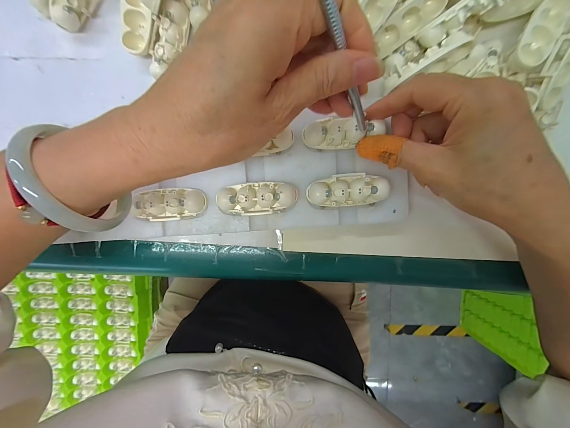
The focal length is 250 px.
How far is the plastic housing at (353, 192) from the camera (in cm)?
19.9
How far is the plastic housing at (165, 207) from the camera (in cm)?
20.4
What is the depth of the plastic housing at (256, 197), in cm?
20.2
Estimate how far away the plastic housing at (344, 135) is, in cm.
19.4
